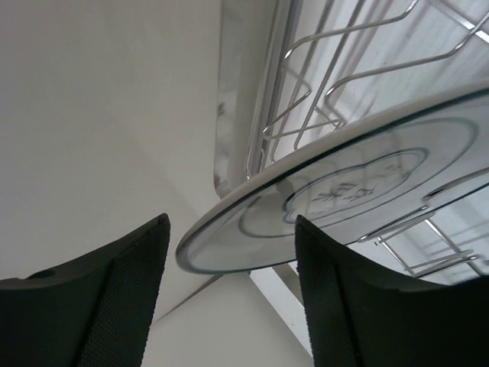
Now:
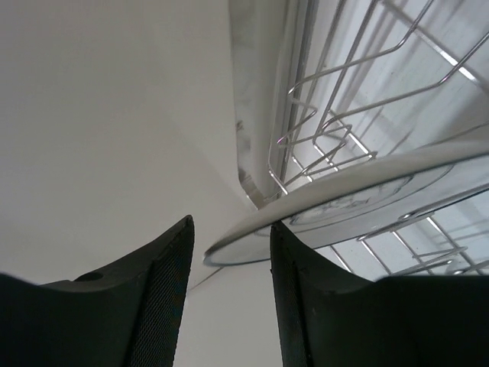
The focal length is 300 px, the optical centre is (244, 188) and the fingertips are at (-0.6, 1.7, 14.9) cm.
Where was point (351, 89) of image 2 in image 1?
[349, 64]
